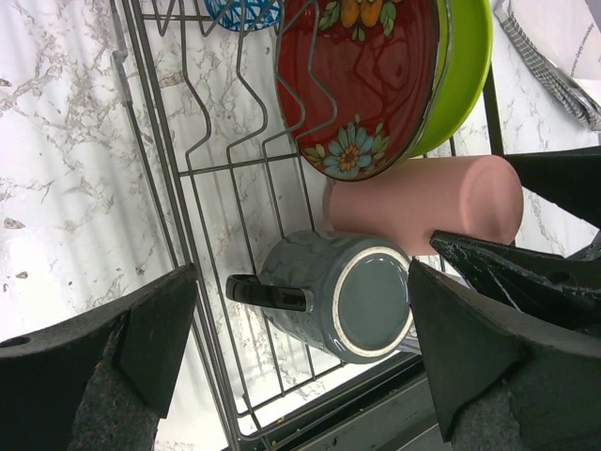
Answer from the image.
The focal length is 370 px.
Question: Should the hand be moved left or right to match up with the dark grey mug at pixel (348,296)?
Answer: Right.

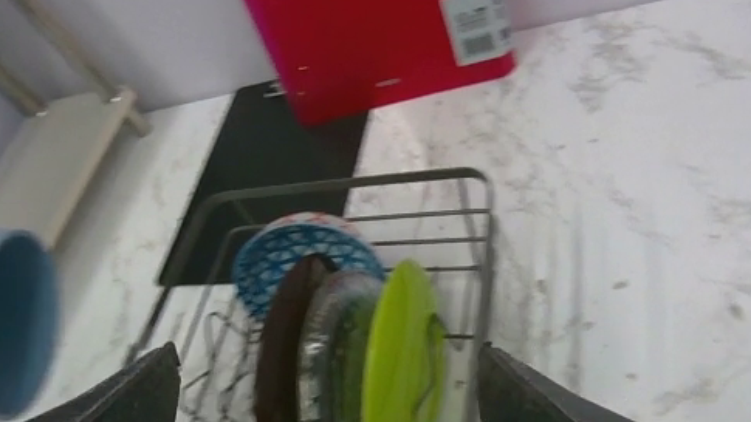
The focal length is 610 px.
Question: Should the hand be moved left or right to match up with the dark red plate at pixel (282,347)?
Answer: Left.

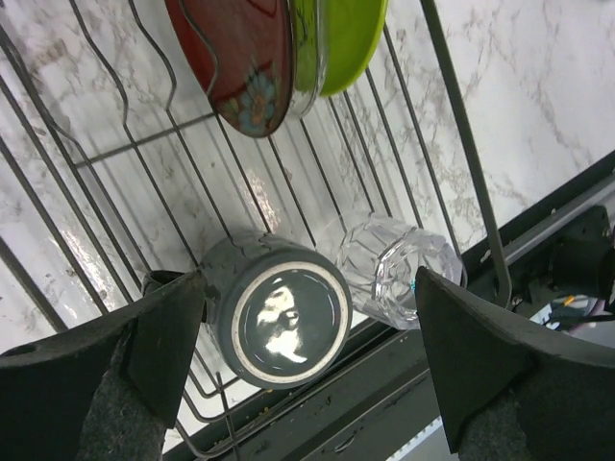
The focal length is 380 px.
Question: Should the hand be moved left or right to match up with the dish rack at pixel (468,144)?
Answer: Right.

